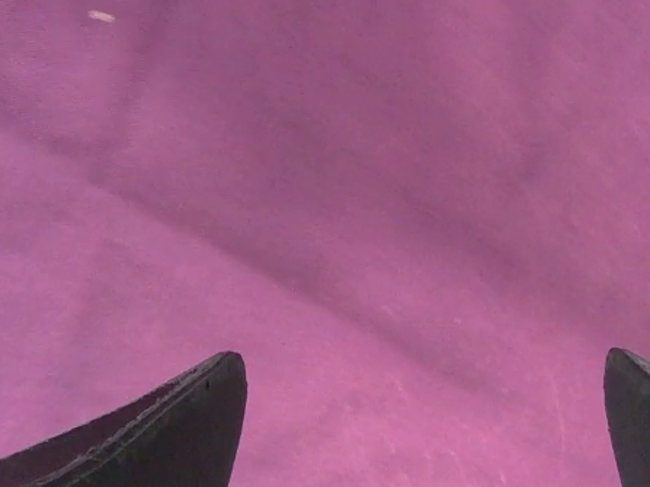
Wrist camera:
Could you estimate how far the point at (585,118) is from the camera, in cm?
Around 16.4 cm.

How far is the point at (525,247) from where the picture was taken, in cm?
Depth: 18.5 cm.

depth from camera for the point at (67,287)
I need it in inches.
I'd estimate 9.4 in.

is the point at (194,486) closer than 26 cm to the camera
Yes.

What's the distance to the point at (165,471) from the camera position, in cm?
I'd say 10.6 cm.

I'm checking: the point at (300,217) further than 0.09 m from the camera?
Yes.

